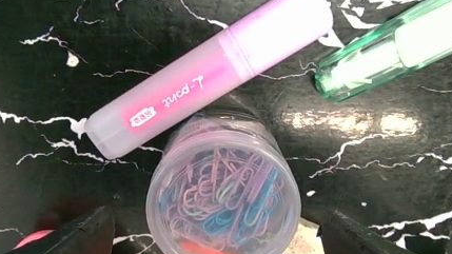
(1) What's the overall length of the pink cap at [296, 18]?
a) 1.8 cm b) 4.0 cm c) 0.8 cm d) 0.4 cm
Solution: b
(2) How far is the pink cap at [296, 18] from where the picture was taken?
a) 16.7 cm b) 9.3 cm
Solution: a
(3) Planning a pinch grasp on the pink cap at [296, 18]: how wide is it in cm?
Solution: 2.3 cm
